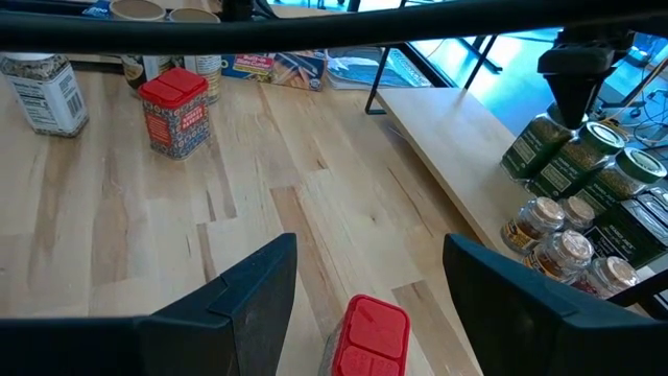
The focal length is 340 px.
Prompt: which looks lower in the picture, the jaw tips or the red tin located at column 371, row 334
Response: the red tin located at column 371, row 334

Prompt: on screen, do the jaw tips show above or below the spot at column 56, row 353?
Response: above

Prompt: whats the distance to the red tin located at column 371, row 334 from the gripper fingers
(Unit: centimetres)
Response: 14.9

